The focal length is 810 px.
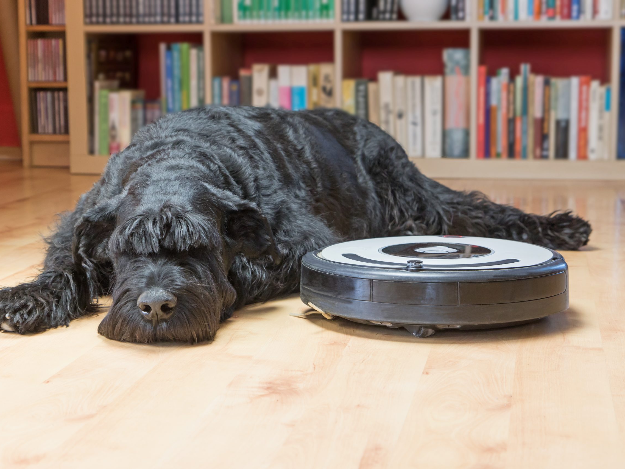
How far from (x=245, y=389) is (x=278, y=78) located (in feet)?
11.3

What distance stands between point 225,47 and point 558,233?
277 centimetres

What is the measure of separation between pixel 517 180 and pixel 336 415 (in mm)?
3269

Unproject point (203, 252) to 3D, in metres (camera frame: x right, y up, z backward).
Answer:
(-0.23, -0.04, -1.68)

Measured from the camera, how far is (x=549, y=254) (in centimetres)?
180

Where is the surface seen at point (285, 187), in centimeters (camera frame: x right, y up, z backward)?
(-7, 12, -215)

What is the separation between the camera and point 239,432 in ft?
3.94

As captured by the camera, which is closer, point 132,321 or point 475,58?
point 132,321

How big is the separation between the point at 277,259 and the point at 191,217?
11.7 inches

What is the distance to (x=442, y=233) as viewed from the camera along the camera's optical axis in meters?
2.66

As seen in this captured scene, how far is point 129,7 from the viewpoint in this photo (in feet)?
15.2

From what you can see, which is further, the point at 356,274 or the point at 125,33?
the point at 125,33

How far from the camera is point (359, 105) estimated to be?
456 centimetres

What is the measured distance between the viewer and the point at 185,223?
163 centimetres

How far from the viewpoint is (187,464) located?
1.10m

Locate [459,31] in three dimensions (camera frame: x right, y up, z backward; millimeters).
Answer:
(869, 1196, -4782)

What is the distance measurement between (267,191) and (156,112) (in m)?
2.91

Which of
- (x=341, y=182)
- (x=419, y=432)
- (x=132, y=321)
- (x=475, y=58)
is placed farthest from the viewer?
(x=475, y=58)

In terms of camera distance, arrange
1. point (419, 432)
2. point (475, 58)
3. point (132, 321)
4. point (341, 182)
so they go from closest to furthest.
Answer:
1. point (419, 432)
2. point (132, 321)
3. point (341, 182)
4. point (475, 58)

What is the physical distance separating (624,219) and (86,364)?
232 centimetres

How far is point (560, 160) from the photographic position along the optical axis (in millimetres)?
4376

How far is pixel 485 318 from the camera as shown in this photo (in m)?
1.62

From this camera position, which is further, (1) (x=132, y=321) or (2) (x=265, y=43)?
(2) (x=265, y=43)
